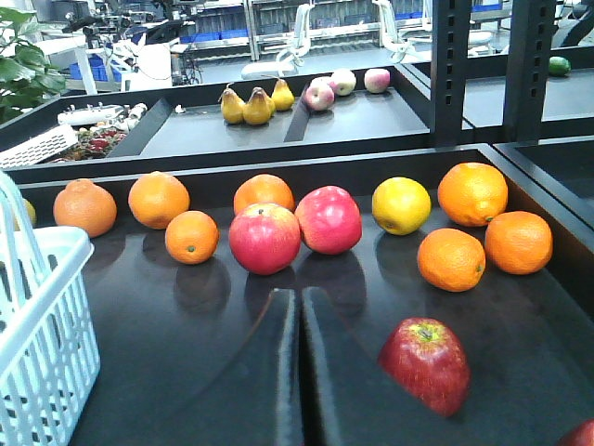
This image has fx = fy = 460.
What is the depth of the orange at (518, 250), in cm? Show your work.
Actual size ≈ 7.4 cm
Opposite edges: (518, 211), (518, 274)
Size in the image = 274 − 211 = 63 px
Distance = focal length × actual size ÷ size in the image = 460 × 7.4 ÷ 63 = 54.0 cm
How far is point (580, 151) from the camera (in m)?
0.755
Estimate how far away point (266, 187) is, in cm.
68.4
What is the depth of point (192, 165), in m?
0.893
